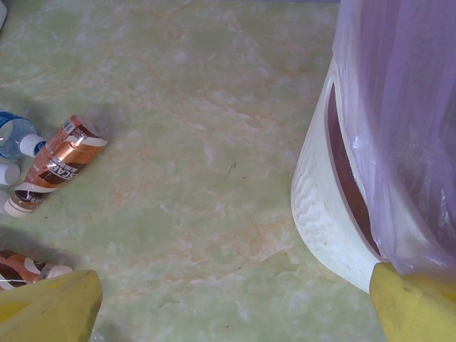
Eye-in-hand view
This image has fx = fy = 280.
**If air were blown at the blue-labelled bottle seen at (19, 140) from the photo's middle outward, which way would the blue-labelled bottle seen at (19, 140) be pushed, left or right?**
Left

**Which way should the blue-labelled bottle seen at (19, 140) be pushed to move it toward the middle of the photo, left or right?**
Right

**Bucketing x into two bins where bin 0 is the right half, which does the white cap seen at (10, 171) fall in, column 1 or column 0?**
Column 1

